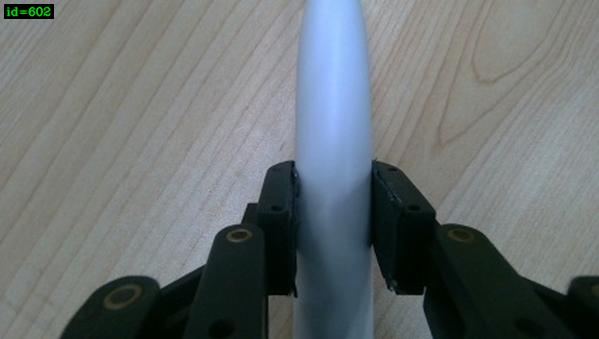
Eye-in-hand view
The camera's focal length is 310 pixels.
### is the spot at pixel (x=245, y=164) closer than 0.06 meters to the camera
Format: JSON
{"estimate": false}

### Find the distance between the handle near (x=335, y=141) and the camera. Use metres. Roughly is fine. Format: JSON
{"estimate_m": 0.08}

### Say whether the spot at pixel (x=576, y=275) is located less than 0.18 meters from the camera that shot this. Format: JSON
{"estimate": true}

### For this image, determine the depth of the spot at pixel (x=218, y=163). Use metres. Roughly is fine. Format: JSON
{"estimate_m": 0.11}

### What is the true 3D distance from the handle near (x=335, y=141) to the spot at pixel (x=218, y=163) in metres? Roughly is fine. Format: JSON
{"estimate_m": 0.05}

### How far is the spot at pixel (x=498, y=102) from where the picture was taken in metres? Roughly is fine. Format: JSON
{"estimate_m": 0.11}

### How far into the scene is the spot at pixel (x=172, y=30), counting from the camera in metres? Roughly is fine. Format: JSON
{"estimate_m": 0.11}

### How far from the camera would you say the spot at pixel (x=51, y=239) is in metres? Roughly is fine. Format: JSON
{"estimate_m": 0.11}

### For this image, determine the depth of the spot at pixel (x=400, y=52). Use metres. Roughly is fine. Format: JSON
{"estimate_m": 0.11}

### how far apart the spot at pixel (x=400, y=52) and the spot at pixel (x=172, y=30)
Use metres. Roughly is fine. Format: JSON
{"estimate_m": 0.09}

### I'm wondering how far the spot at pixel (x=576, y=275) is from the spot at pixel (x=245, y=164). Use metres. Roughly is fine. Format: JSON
{"estimate_m": 0.12}

